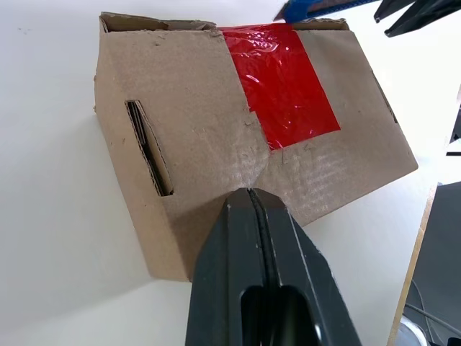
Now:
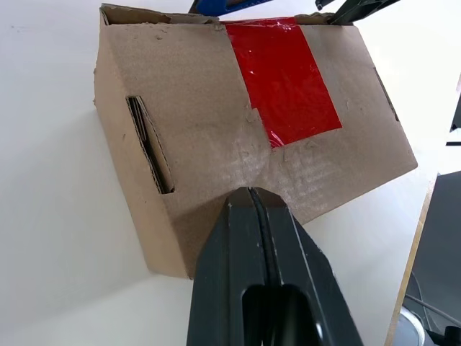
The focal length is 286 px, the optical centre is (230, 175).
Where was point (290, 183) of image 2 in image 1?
[290, 185]
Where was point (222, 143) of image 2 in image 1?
[223, 148]
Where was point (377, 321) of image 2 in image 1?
[377, 328]
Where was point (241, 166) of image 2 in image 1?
[240, 169]
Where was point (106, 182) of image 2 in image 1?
[109, 186]
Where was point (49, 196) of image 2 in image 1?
[52, 199]
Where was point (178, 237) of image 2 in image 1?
[179, 239]
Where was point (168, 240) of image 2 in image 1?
[169, 243]
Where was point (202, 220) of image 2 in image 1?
[202, 223]
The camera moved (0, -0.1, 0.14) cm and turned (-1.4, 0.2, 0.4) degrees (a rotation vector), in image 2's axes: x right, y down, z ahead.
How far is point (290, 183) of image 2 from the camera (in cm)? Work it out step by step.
Match in image 1: (290, 185)
Lens distortion: small
Corrected for the turn = (290, 185) rotated by (1.4, -0.2, -0.4) degrees = (289, 178)
Disparity in y = 178 - 183 = -5 px, too small to triangulate
Estimated depth ≈ 11.2 cm
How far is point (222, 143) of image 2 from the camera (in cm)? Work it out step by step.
Match in image 1: (223, 148)
Lens distortion: small
Corrected for the turn = (223, 148) rotated by (1.4, -0.2, -0.4) degrees = (222, 141)
Disparity in y = 141 - 143 = -2 px, too small to triangulate
Estimated depth ≈ 10.2 cm
